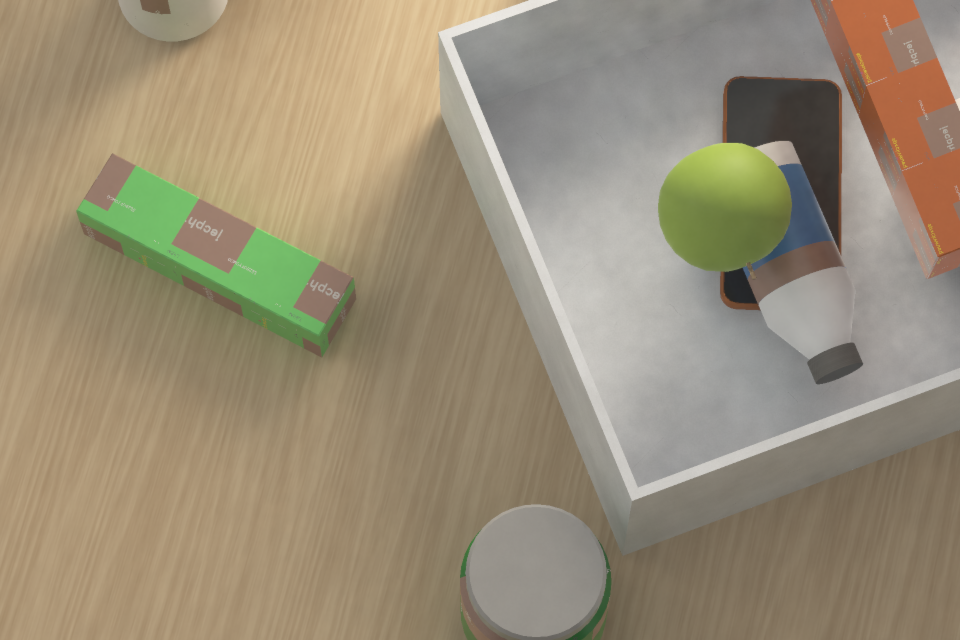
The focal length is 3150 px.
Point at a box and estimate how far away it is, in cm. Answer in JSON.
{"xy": [217, 255], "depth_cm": 185.9}
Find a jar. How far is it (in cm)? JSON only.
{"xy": [535, 578], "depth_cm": 174.0}
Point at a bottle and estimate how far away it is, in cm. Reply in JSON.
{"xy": [807, 280], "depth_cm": 182.7}
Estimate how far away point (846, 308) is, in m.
1.836
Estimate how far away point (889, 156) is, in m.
1.777
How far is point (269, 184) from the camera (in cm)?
191.7
